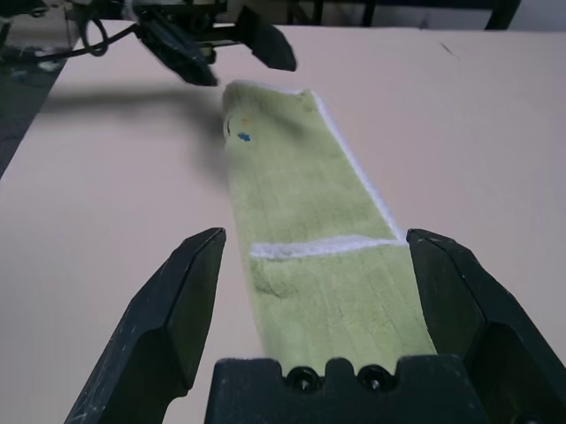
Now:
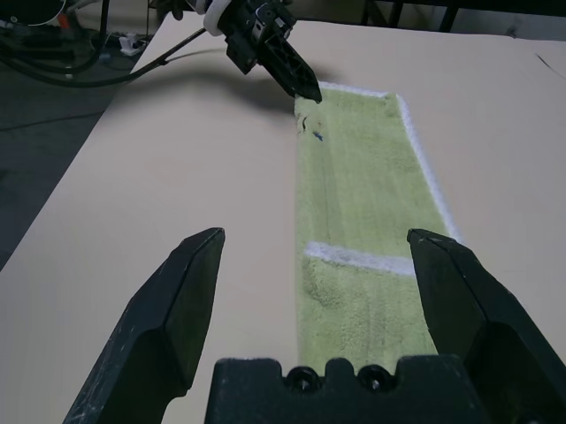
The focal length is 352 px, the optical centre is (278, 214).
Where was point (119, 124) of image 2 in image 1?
[43, 147]
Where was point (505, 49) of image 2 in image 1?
[417, 40]
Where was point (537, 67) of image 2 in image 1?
[446, 54]
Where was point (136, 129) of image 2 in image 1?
[63, 150]
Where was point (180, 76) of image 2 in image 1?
[105, 90]
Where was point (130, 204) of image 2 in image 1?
[65, 229]
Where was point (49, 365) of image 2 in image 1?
out of view
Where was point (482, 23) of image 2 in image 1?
[398, 16]
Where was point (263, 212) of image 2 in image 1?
[206, 219]
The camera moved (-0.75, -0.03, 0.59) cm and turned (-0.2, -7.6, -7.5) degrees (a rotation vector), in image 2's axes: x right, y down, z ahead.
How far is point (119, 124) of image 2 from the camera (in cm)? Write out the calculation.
In image 1: (43, 147)
Lens distortion: small
Without the rotation = (43, 147) rotated by (0.2, 7.6, 7.5) degrees = (115, 126)
Disparity in x = 115 - 119 = -4 px, too small to triangulate
Depth ≈ 31.4 cm
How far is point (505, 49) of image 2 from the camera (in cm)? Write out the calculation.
In image 1: (417, 40)
Lens distortion: small
Without the rotation = (417, 40) rotated by (0.2, 7.6, 7.5) degrees = (498, 51)
Disparity in x = 498 - 505 = -7 px, too small to triangulate
Depth ≈ 56.0 cm
